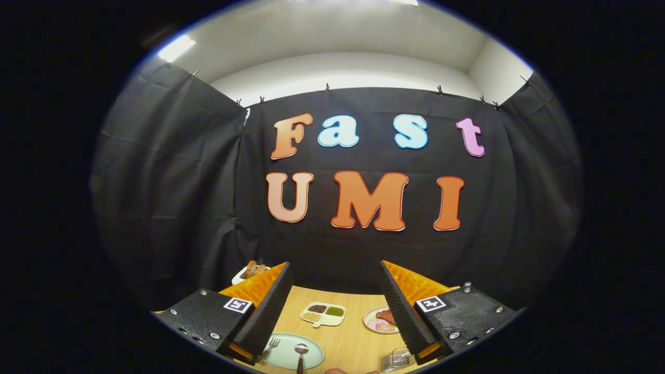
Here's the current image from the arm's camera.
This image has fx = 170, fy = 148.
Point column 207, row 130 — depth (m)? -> approx. 0.827 m
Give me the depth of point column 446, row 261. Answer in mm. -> approx. 728 mm
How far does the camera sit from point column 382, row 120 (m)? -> approx. 0.884 m
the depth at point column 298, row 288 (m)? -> approx. 0.778 m
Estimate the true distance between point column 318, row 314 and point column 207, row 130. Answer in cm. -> approx. 136.0 cm
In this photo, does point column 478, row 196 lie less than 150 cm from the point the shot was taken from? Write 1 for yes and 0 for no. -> 1
